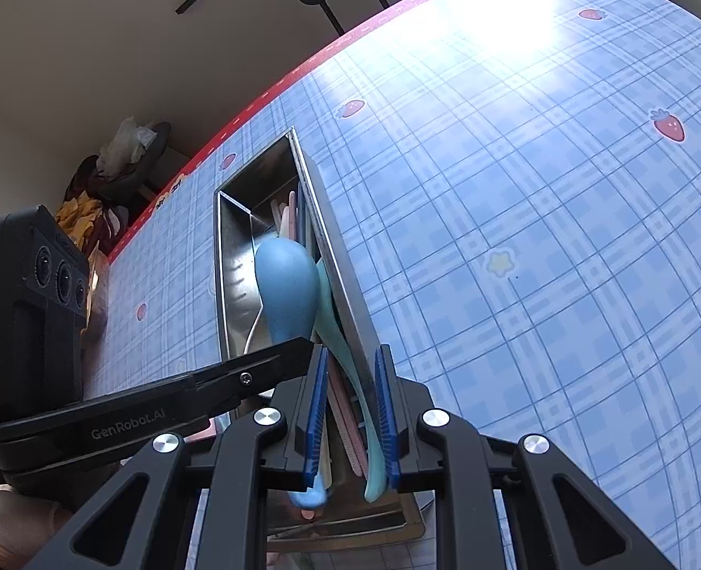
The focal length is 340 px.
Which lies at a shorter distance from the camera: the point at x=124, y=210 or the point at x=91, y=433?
The point at x=91, y=433
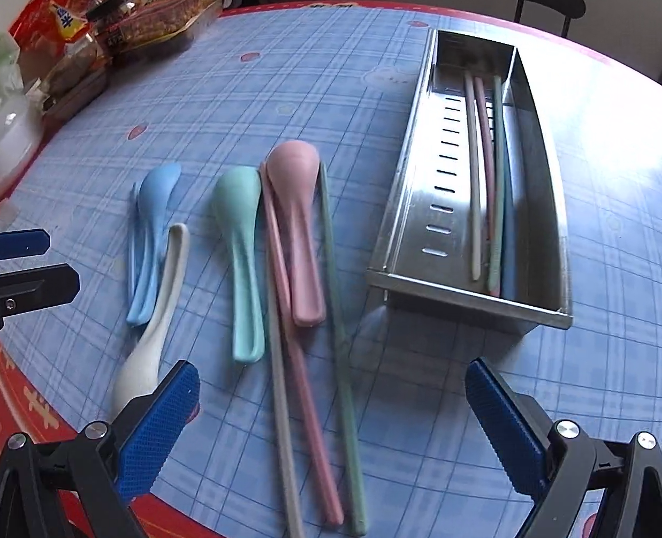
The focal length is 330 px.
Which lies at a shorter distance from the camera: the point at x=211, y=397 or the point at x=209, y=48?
The point at x=211, y=397
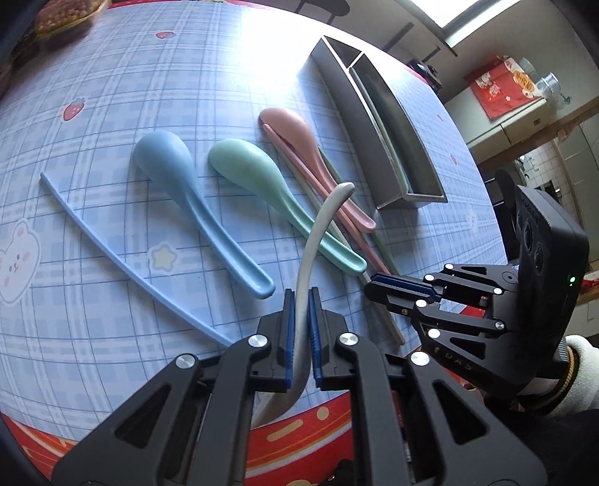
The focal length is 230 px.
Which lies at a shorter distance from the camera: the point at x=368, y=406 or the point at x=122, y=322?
The point at x=368, y=406
